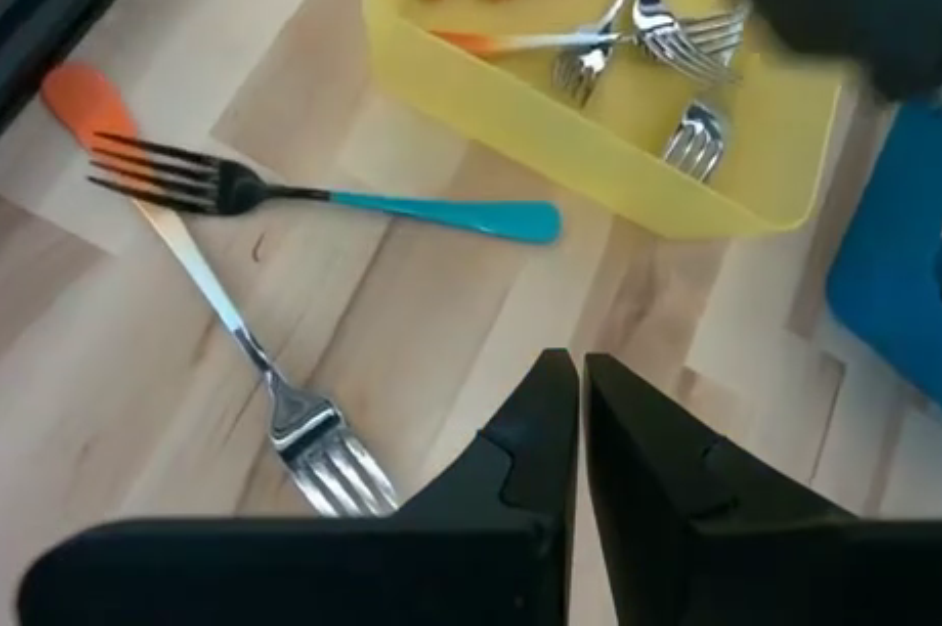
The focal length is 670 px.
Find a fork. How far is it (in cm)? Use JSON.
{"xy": [193, 183], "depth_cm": 23.9}
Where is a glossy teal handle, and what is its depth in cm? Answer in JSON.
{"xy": [517, 219], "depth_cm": 28.1}
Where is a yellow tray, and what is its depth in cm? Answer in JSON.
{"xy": [588, 146], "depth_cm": 24.6}
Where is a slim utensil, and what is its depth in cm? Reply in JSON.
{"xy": [338, 475], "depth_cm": 24.2}
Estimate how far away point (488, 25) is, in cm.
29.3
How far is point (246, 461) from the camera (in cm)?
23.3
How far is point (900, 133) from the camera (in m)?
0.36
